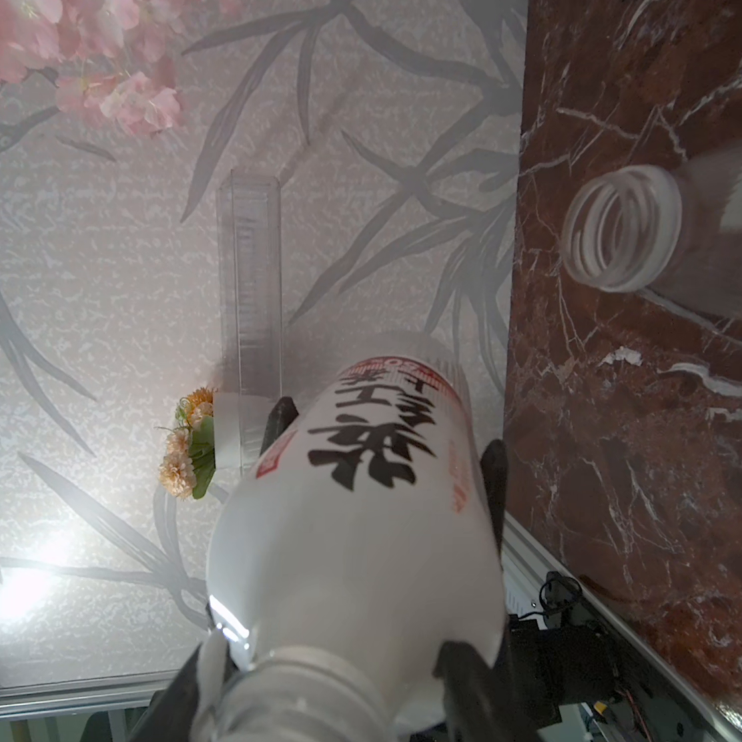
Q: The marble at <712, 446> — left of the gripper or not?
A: no
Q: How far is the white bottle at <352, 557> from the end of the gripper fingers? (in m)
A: 0.024 m
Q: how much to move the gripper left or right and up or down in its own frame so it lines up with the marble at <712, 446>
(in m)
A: 0.281 m right; 0.087 m down
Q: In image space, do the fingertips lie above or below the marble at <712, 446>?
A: below
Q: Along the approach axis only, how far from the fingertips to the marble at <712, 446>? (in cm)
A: 22.5 cm
